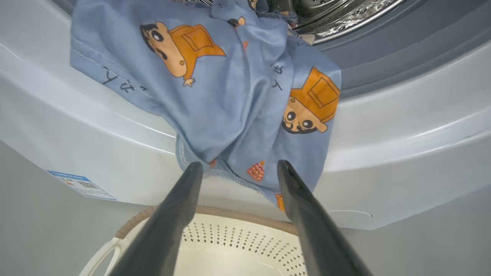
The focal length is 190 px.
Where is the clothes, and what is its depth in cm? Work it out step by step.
Pixel: (229, 84)
Endpoints: (71, 25), (332, 127)
Span in pixels = √((332 − 71)² + (127 − 25)²) = 280 px
Physical span ≈ 17.9 cm
Depth = focal length × physical span / span in pixels = 190 × 17.9 / 280 = 12.1 cm
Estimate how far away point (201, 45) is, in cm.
11.4
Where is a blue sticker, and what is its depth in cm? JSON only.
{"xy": [83, 186], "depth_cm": 28.6}
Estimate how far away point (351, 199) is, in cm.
25.5
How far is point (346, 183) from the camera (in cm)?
21.6
